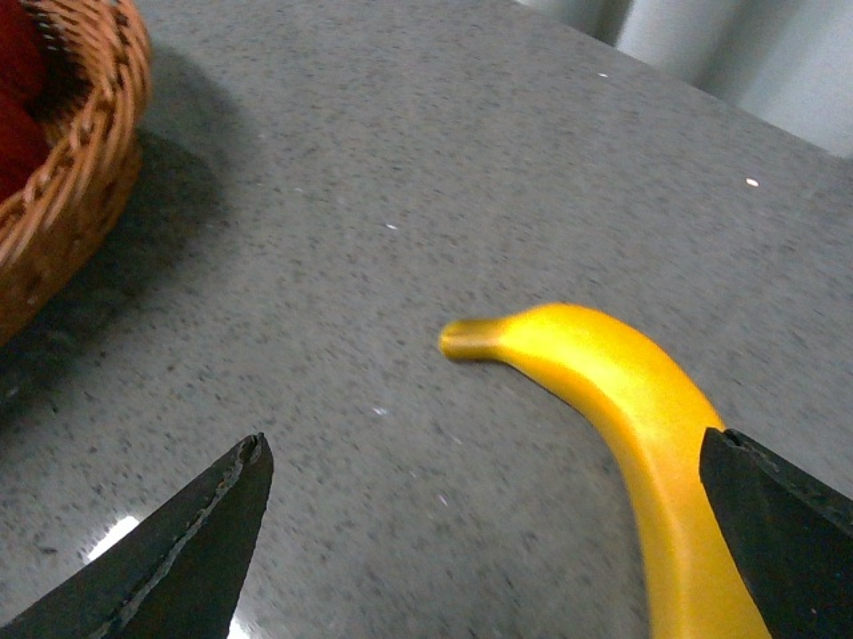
If a pan meant to centre the banana at <600, 365> went the wrong way, which edge of the view would the banana at <600, 365> drift toward, left or right?
right
Suppose two grippers wait at opposite side edges of the image. Which one, right or left, has the shorter reach to the banana at <600, 365>?
right
